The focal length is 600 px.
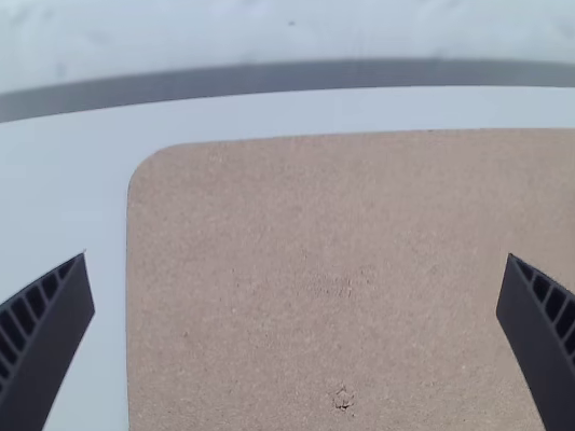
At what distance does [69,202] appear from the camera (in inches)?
15.12

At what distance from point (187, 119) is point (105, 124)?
0.06 meters

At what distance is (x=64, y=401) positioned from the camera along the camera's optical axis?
1.011 ft

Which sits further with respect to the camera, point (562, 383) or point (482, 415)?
point (482, 415)

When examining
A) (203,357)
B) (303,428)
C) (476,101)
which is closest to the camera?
(303,428)

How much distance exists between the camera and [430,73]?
82.3cm

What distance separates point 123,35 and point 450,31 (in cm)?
43.5

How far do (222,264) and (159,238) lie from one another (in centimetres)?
4.5

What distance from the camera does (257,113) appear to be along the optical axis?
0.43 m

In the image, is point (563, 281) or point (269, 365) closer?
point (269, 365)

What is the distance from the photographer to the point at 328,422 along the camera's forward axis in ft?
1.02

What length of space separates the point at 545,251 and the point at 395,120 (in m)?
0.15

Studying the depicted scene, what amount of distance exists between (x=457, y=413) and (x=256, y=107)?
0.851 ft

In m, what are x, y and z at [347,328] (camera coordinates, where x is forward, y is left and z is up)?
(0.342, -0.035, -0.066)

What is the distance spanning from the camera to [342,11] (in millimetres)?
714

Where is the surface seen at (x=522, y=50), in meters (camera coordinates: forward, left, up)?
(0.789, -0.347, 0.245)

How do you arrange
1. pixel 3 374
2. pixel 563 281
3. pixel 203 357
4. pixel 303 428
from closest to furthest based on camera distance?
pixel 3 374 → pixel 303 428 → pixel 203 357 → pixel 563 281

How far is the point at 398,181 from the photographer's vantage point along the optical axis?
0.40 meters

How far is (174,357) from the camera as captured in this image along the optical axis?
0.33m

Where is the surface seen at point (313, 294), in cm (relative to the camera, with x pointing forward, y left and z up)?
(35.4, -1.5, -4.7)

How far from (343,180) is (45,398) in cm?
31.8

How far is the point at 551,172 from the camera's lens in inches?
16.39

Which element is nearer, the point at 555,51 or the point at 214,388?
the point at 214,388
